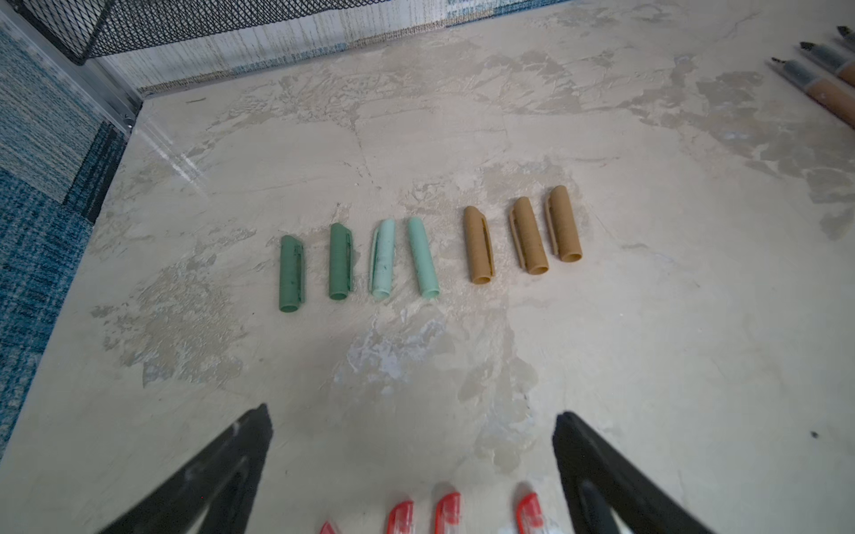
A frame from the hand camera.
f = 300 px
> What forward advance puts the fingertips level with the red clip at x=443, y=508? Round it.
0.02 metres
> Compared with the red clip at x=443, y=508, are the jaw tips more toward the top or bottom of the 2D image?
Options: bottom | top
top
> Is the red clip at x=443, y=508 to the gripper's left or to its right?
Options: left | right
right
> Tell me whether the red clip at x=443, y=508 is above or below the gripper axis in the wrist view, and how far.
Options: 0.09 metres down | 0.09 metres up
0.09 metres down
